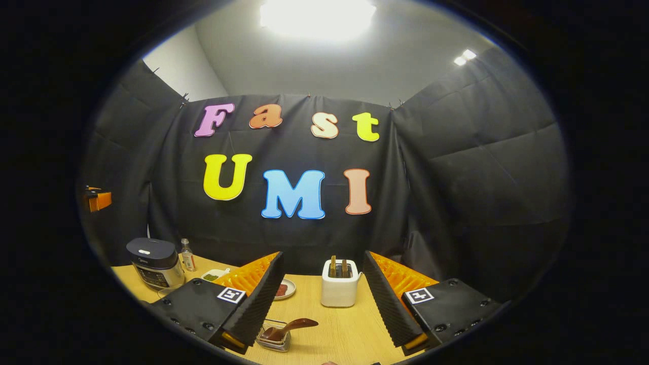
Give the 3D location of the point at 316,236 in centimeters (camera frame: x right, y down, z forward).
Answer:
(-5.6, 33.9, 90.6)

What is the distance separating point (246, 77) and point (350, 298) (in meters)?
3.120

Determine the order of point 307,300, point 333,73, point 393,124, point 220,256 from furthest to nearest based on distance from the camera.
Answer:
1. point 333,73
2. point 393,124
3. point 220,256
4. point 307,300

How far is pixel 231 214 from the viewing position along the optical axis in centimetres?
85.4

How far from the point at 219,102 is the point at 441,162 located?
1624mm

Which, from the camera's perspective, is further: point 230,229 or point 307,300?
point 230,229

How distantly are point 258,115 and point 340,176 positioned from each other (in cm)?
76.9

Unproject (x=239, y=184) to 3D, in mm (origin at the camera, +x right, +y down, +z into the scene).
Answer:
(-528, -5, 898)

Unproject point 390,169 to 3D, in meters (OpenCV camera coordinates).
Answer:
(0.443, -0.128, 1.064)

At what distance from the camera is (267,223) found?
883mm

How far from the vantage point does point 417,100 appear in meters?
0.956

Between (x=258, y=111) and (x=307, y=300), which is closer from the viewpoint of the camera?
(x=307, y=300)

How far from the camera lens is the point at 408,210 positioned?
1008 mm

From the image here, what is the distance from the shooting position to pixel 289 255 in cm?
85.8

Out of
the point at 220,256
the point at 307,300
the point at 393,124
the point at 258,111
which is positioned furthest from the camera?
the point at 393,124

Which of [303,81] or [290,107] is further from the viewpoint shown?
[303,81]

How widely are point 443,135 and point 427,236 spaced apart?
67.7 cm

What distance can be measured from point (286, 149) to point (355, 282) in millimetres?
908

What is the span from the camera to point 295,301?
0.466m

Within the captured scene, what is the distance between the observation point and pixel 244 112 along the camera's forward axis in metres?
0.984

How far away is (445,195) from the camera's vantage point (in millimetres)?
697

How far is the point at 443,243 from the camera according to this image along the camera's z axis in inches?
25.67

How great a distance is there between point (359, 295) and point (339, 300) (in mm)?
141
